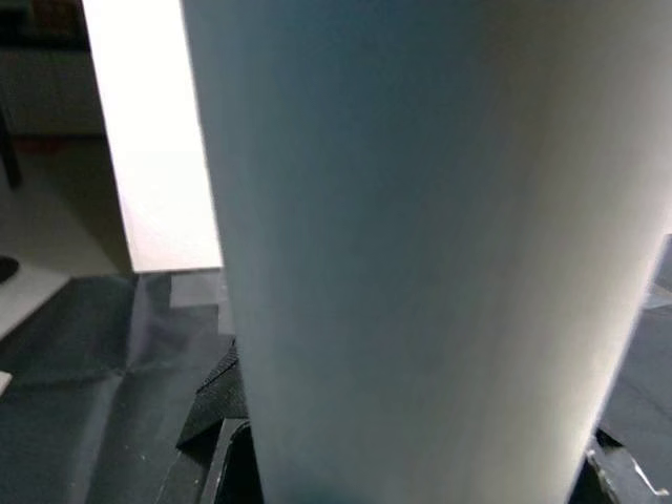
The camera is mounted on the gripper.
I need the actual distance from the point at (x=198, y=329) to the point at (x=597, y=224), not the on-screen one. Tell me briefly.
Measured point to point, the point at (x=198, y=329) and the point at (x=597, y=224) are 36.0 cm apart.
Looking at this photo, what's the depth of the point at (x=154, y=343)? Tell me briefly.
The point at (x=154, y=343) is at a depth of 34.3 cm.
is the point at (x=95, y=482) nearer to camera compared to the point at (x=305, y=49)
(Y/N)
N
